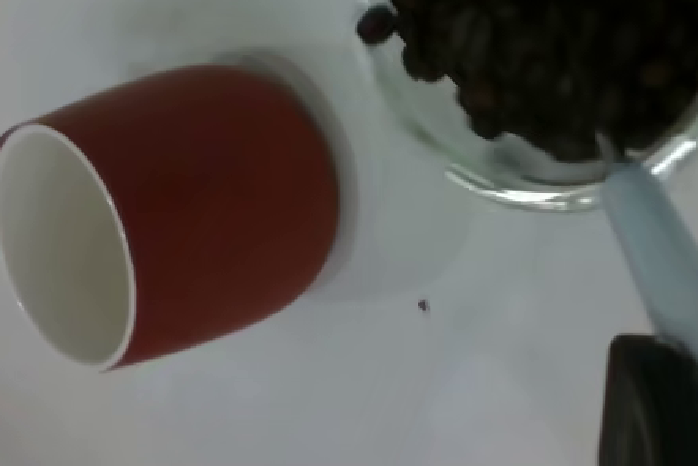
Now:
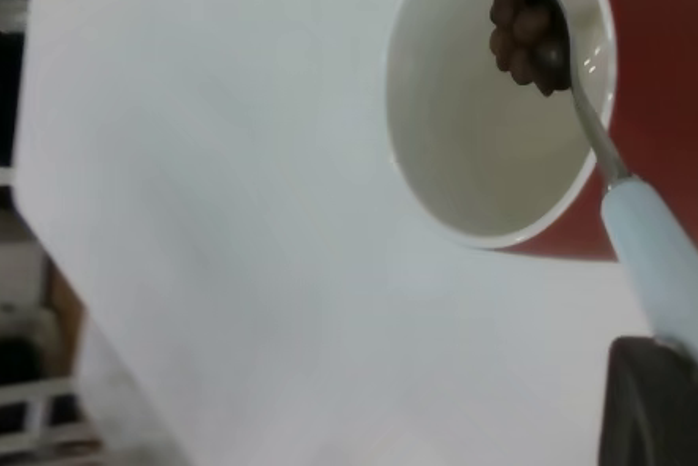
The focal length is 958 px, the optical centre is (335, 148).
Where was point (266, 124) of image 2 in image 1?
[7, 310]
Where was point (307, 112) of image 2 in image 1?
hidden
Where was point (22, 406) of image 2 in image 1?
out of view
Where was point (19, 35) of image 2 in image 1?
out of view
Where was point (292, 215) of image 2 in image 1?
[54, 380]
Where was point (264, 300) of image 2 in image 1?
[60, 463]
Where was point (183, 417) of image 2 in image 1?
out of view
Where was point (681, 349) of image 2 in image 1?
on the gripper
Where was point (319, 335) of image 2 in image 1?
out of view
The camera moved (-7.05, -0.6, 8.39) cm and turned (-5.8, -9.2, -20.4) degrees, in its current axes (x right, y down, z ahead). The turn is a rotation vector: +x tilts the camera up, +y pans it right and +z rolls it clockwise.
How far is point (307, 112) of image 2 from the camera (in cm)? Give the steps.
In image 1: hidden, so can't triangulate
Depth ~ 44.7 cm
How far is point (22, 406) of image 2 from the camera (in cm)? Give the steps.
In image 1: out of view, so can't triangulate
Depth ~ 150.5 cm
